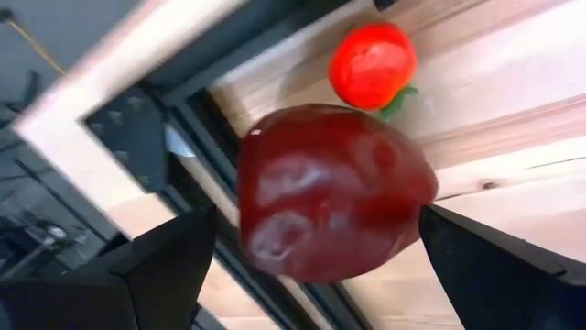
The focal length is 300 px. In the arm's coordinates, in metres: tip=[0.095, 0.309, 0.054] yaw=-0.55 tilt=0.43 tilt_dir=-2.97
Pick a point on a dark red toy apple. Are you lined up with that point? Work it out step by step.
Dark red toy apple: at (331, 206)
Going straight down, the gripper lands at: (322, 219)
Error right in the image ≈ 0.004 m
Error up in the image ≈ 0.009 m
Image right, in the arm's axes = (cos(yaw), sin(yaw)) = (cos(-0.55), sin(-0.55)) = (0.853, -0.523)
Image up, in the arm's axes = (-sin(yaw), cos(yaw)) = (0.523, 0.853)
Move = error right * image right + error up * image up = 0.004 * (0.853, -0.523) + 0.009 * (0.523, 0.853) = (0.008, 0.006) m
New position = tip + move = (0.095, 0.309) + (0.008, 0.006) = (0.103, 0.315) m
Distance to move = sqrt(0.008^2 + 0.006^2) = 0.010 m
Lined up (within 0.02 m)? 0.010 < 0.02, so yes
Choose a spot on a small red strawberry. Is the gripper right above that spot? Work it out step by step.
Small red strawberry: at (372, 63)
Going straight down, the gripper lands at: (322, 219)
Error right in the image ≈ 0.006 m
Error up in the image ≈ 0.047 m
Image right, in the arm's axes = (cos(yaw), sin(yaw)) = (cos(-0.55), sin(-0.55)) = (0.853, -0.523)
Image up, in the arm's axes = (-sin(yaw), cos(yaw)) = (0.523, 0.853)
Move = error right * image right + error up * image up = 0.006 * (0.853, -0.523) + 0.047 * (0.523, 0.853) = (0.030, 0.037) m
New position = tip + move = (0.095, 0.309) + (0.030, 0.037) = (0.125, 0.346) m
Distance to move = sqrt(0.030^2 + 0.037^2) = 0.048 m
Lined up (within 0.02 m)? 0.048 >= 0.02, so no
